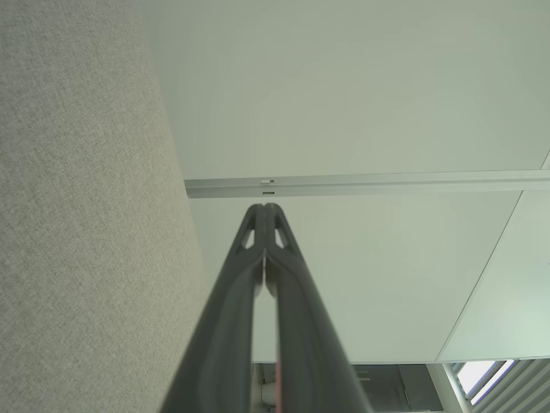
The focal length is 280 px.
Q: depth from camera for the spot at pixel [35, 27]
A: The depth is 14.5 cm.
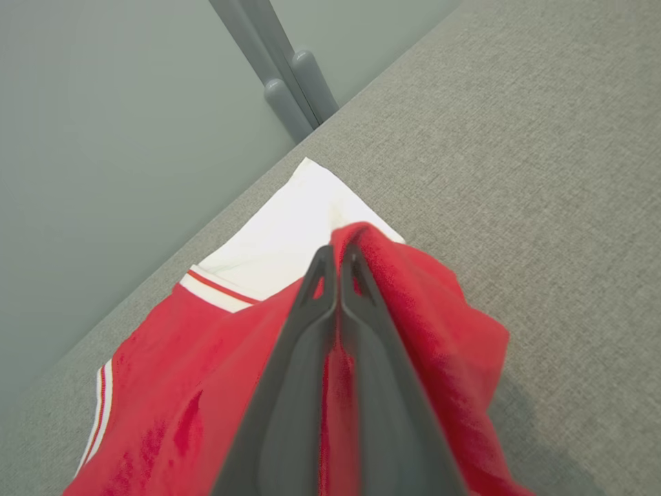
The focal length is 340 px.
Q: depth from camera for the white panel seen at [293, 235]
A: The depth is 22.8 cm.
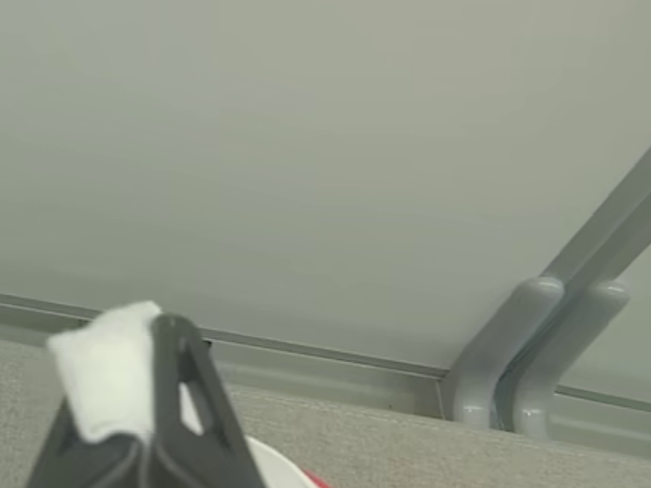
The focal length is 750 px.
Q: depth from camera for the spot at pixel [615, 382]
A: The depth is 85.7 cm.
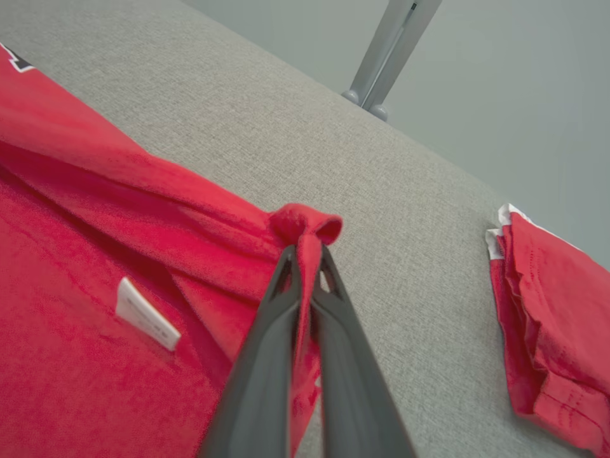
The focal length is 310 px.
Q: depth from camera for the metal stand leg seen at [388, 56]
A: The depth is 57.3 cm.
